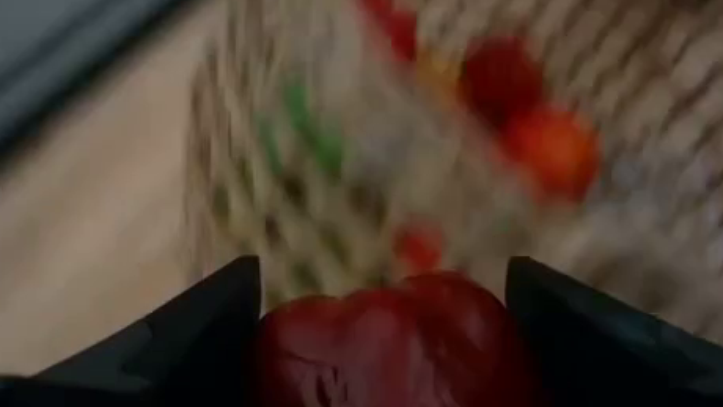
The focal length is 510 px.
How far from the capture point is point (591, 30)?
0.35 meters

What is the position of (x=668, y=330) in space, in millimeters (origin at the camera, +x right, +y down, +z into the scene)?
(44, 18, 74)

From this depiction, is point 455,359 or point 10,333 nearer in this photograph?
point 455,359

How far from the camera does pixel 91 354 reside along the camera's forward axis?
63 mm

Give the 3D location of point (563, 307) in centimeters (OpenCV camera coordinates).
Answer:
(3.3, 1.7, 8.5)

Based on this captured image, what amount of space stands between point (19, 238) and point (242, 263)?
0.36 m

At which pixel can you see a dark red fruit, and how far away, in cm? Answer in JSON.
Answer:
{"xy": [389, 368], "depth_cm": 8.1}

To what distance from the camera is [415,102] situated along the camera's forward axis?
16.8 centimetres

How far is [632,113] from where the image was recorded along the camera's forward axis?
0.36 metres

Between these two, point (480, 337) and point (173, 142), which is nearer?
point (480, 337)

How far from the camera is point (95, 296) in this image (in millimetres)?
353

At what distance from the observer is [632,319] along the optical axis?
78 millimetres

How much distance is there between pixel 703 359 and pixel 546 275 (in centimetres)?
3.2

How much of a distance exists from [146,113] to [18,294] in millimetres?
172

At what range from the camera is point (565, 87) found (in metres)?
0.39

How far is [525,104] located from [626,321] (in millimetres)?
306

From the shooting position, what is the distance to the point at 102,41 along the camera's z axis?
1.528 feet

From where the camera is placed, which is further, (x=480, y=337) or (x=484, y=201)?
(x=484, y=201)
